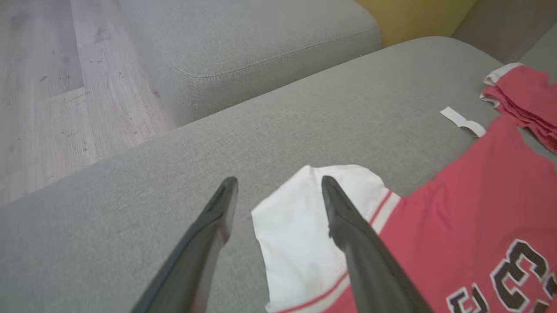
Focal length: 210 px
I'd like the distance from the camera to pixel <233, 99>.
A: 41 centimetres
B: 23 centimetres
A
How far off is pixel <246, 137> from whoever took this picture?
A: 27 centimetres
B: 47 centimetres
A
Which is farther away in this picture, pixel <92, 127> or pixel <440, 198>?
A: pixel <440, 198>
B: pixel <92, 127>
B
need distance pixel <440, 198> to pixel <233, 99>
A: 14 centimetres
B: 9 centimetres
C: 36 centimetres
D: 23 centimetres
C
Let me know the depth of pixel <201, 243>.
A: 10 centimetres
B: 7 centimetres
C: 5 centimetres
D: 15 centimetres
B
